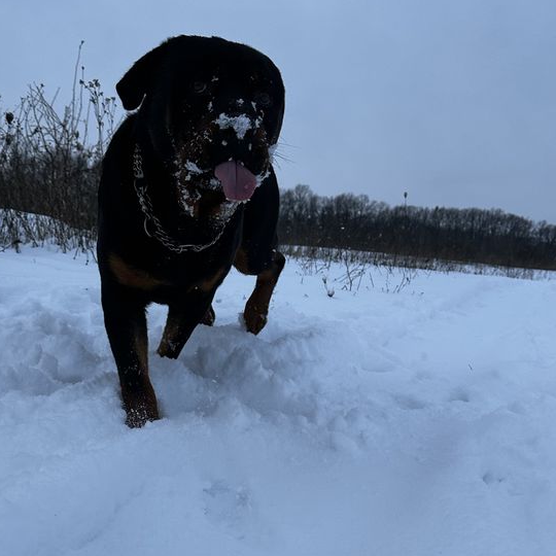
How far does the camera sit from the black dog at pixel column 187, row 197?
121cm

How far does pixel column 387, row 455 lie from the point of view of this shot?
121cm

How far is pixel column 174, row 73 from me, looking through this camera?
121cm

How far do you reckon the black dog at pixel column 187, row 197 is from pixel column 266, row 390?
42cm

